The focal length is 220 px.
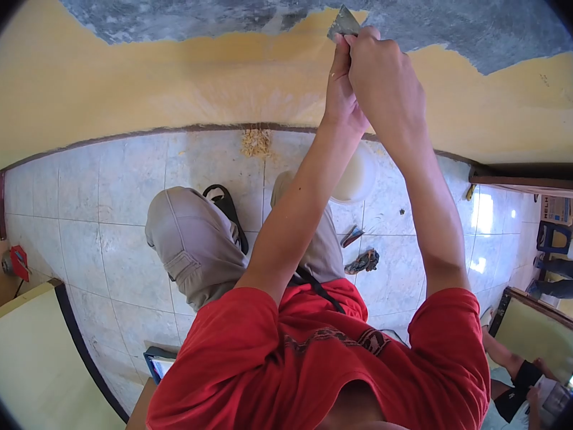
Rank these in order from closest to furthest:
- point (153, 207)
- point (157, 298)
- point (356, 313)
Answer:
1. point (153, 207)
2. point (356, 313)
3. point (157, 298)

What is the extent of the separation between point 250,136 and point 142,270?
29.55 inches

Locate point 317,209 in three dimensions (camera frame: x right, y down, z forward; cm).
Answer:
(4.4, -0.8, 31.4)

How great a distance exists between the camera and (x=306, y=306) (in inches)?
17.64

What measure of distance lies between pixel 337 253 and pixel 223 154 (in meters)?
0.55

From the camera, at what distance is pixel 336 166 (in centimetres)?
29.0

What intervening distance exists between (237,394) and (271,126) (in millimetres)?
762

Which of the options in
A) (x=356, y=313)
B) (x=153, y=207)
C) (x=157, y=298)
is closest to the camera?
(x=153, y=207)

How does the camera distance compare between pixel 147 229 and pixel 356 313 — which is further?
pixel 356 313

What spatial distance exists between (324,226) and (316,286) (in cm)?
15.5

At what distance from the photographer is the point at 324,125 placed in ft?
0.91

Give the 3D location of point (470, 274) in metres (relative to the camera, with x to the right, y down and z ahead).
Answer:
(1.122, 0.360, 0.957)

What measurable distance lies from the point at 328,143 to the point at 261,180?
55.1 cm

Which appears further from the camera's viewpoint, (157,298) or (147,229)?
(157,298)

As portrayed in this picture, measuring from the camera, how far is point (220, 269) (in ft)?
1.15

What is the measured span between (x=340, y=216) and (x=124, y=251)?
0.98 metres

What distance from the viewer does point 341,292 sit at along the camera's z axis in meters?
0.51

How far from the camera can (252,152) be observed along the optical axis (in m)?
0.79

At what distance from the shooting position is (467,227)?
3.076 feet

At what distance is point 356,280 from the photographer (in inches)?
34.94

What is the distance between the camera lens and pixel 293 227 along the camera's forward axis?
319 millimetres

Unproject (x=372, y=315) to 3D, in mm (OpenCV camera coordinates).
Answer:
(418, 483, 927)
